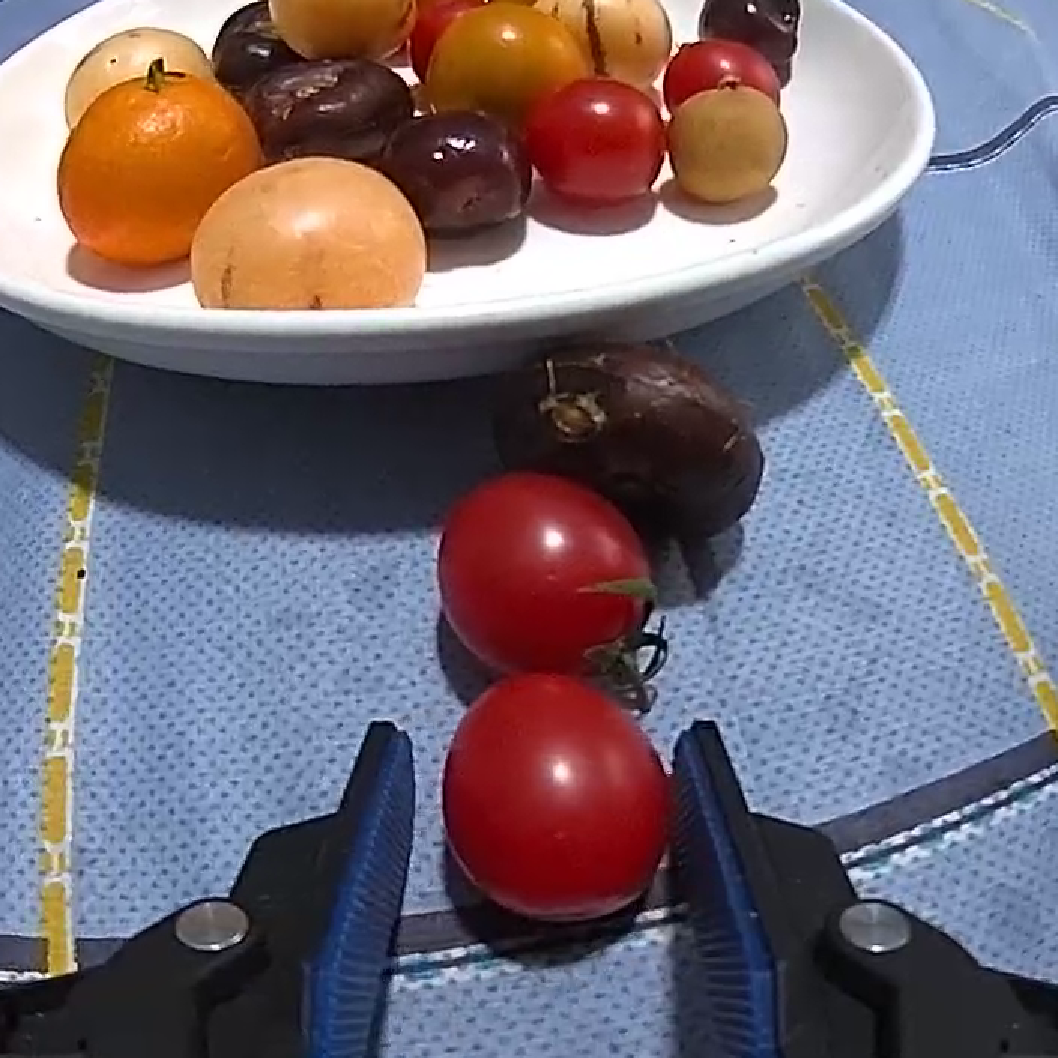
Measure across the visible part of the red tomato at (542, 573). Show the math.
Real size ≈ 2.9 cm
Edge pixels: (438, 575), (651, 571)
Size in pixels = sqrt((651 - 438)^2 + (575 - 571)^2) = 213 px
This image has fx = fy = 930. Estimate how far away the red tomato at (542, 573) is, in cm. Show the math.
Depth = focal length * real size / size in pixels = 930 * 2.9 / 213 = 12.7 cm
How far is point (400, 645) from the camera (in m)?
0.14
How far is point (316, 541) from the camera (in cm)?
15.3
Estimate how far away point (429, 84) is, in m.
0.20
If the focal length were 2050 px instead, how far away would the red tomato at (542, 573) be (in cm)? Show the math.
Depth = focal length * real size / size in pixels = 2050 * 2.9 / 213 = 27.9 cm
